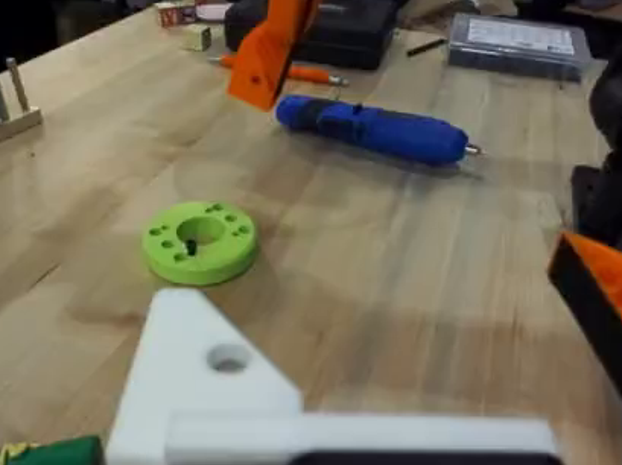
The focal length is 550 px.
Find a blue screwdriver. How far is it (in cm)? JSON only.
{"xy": [417, 139], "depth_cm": 55.0}
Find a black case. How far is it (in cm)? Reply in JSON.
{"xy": [345, 40], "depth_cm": 76.8}
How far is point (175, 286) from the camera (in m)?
0.41
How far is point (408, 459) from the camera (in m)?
0.10
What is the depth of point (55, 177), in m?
0.53
